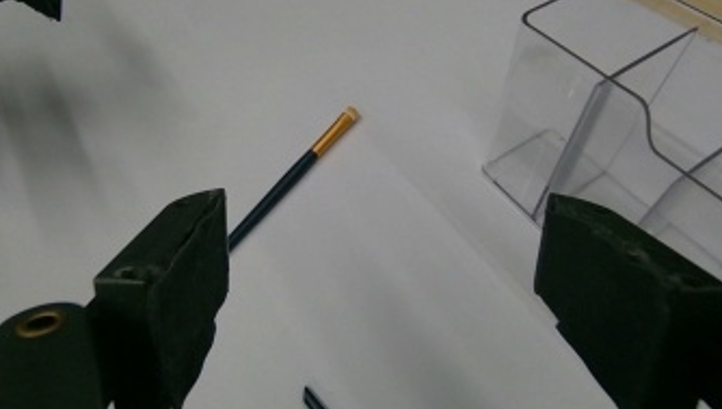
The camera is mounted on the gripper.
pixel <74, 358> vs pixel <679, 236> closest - pixel <74, 358>
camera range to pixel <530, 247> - 0.25 metres
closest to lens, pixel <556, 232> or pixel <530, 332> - pixel <556, 232>
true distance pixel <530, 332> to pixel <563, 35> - 0.14 metres
